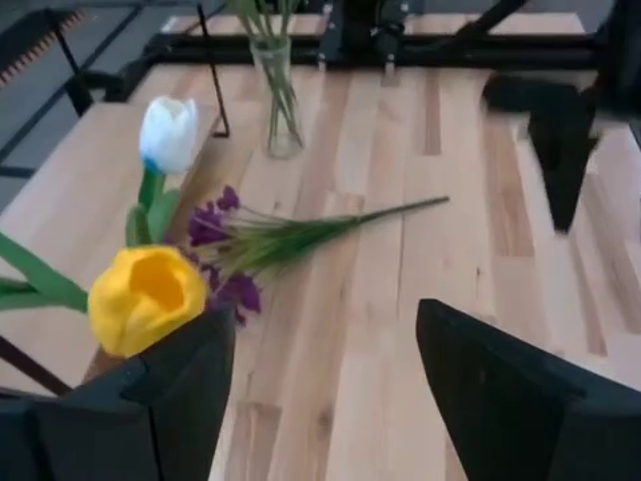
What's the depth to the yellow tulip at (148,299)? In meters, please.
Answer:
0.116 m
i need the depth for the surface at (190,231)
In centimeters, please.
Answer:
48.6 cm
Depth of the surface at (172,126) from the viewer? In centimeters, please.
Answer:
24.7 cm
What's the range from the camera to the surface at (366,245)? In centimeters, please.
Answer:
47.0 cm
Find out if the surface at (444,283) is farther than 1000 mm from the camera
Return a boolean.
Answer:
False
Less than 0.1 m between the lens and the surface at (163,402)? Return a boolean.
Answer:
True
